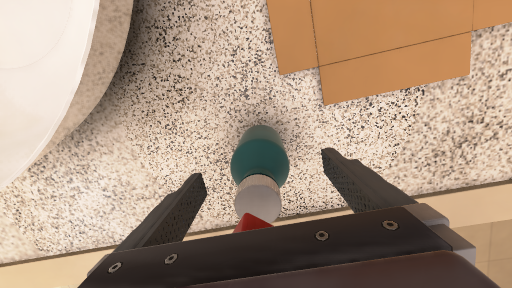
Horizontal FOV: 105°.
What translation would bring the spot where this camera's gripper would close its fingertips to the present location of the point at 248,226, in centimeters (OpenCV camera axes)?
(-0.9, 0.9, -9.8)

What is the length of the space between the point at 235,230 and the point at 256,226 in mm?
12

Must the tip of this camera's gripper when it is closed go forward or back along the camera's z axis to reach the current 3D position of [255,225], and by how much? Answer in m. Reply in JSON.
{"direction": "back", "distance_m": 0.094}

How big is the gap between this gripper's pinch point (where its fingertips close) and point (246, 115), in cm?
11.5

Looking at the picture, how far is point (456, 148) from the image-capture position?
277 millimetres

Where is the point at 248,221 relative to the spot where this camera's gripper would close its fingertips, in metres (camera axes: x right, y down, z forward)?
(-0.009, 0.008, -0.094)

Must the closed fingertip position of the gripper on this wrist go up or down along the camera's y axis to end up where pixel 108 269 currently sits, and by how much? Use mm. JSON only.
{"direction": "down", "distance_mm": 17}

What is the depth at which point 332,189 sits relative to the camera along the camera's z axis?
0.982 feet

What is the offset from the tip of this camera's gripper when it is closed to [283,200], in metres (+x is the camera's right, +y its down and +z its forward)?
(0.037, 0.061, 0.123)

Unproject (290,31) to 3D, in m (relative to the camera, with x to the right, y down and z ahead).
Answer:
(0.042, -0.137, 0.241)

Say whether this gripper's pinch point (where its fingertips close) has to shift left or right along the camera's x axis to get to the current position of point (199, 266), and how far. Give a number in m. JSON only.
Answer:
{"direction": "left", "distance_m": 0.023}

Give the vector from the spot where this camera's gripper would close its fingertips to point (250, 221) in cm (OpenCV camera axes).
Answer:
(-0.8, 0.9, -9.4)

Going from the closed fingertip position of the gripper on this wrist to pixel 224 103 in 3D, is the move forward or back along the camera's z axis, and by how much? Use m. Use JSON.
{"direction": "forward", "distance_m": 0.090}

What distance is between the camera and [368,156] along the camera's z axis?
0.284 m

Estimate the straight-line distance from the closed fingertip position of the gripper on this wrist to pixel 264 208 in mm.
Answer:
55

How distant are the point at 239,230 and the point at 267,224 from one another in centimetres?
1.5

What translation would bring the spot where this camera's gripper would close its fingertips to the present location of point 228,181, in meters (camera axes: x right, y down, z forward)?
(-0.048, 0.031, 0.119)

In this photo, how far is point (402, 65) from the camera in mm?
245

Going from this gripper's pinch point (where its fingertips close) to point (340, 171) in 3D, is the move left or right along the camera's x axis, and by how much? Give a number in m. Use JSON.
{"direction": "right", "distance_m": 0.050}
